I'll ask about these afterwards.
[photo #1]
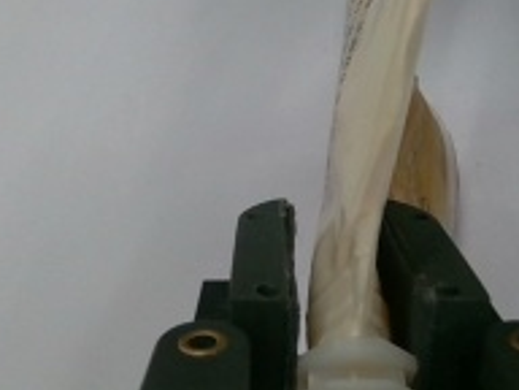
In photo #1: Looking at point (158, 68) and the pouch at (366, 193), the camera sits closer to the pouch at (366, 193).
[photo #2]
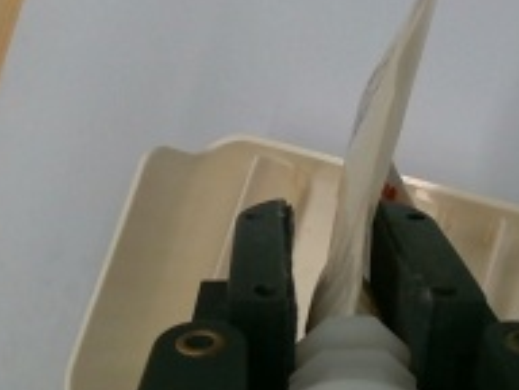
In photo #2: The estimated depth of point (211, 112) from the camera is 342 millimeters.
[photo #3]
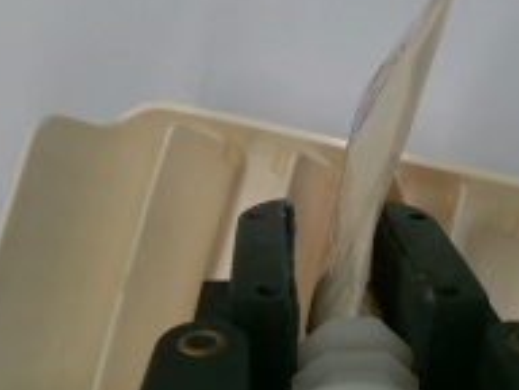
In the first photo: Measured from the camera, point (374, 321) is 91 millimeters away.
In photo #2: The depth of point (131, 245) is 251 millimeters.
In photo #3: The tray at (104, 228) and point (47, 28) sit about 140 millimeters from each other.
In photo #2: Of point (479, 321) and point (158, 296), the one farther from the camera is point (158, 296).
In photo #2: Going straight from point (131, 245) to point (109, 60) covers 165 millimeters.
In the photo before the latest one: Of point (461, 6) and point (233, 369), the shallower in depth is point (233, 369).
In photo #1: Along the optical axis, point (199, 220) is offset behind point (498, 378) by 166 millimeters.
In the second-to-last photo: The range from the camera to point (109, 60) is 373 millimeters.
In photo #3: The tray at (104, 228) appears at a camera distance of 242 millimeters.
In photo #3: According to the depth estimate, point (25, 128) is 318 millimeters from the camera.
